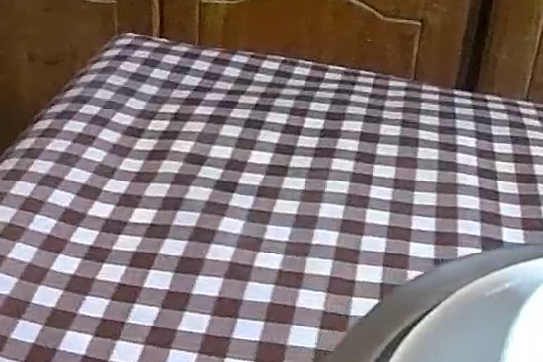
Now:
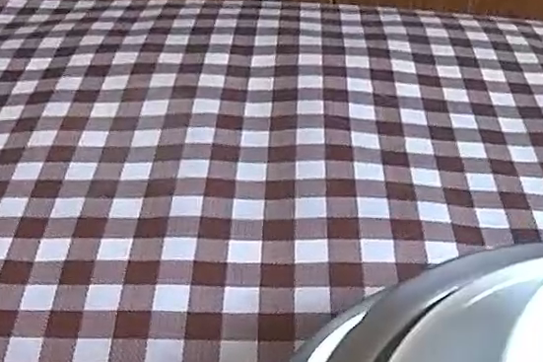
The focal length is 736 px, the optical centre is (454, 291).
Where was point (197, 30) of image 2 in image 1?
[443, 113]
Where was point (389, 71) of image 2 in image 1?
out of view
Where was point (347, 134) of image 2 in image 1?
out of view
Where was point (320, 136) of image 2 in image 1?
out of view
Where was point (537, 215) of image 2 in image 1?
out of view
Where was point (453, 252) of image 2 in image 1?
out of view
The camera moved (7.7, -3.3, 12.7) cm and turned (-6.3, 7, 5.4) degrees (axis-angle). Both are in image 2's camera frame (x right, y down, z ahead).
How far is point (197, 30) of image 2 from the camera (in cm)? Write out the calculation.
In image 1: (443, 113)
Lens distortion: too large to triangulate
Depth ≈ 46.5 cm
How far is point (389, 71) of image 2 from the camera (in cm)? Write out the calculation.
In image 1: out of view, so can't triangulate
Depth ≈ 45.9 cm
